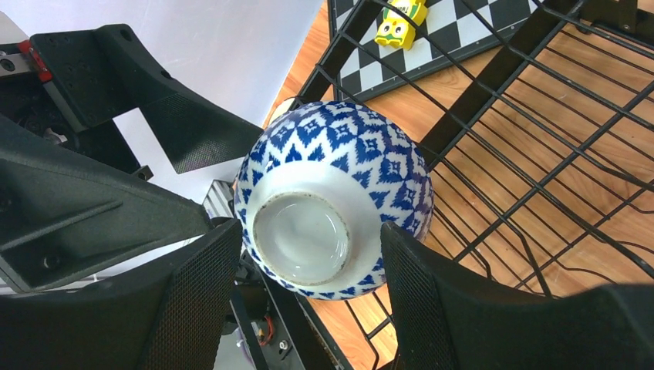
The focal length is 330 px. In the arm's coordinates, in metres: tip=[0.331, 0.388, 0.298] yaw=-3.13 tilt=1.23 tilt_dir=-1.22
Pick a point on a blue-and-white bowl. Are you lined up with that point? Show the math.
Blue-and-white bowl: pixel (339, 154)
Where the gripper would land if lowered vertically: (310, 226)
Gap right in the image ≈ 0.014 m
Gap up in the image ≈ 0.031 m
Image right, in the arm's axes = (cos(yaw), sin(yaw)) = (cos(-3.13), sin(-3.13)) = (-1.000, -0.012)
Image up, in the arm's axes = (-sin(yaw), cos(yaw)) = (0.012, -1.000)
Move = gap right × image right + gap up × image up = 0.014 × (-1.000, -0.012) + 0.031 × (0.012, -1.000) = (-0.014, -0.031) m
New position = tip + move = (0.331, 0.388) + (-0.014, -0.031) = (0.317, 0.357) m
Distance to move = √((-0.014)² + (-0.031)²) = 0.034 m
Lined up (within 0.02 m)? 0.034 ≥ 0.02, so no
